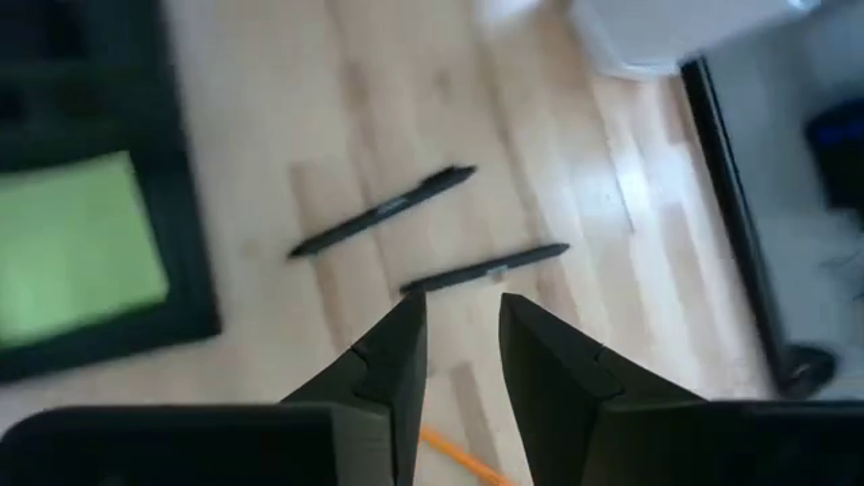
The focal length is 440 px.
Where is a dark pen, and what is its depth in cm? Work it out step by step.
Location: (448, 177)
Endpoints: (289, 257), (472, 166)
Apparent size = sqrt((472 - 289)^2 + (257 - 166)^2) = 204 px
Real size ≈ 14.3 cm
Depth = focal length * real size / apparent size = 440 * 14.3 / 204 = 30.8 cm
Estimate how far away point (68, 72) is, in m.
0.229
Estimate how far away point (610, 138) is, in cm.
38.9
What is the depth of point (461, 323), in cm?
30.3
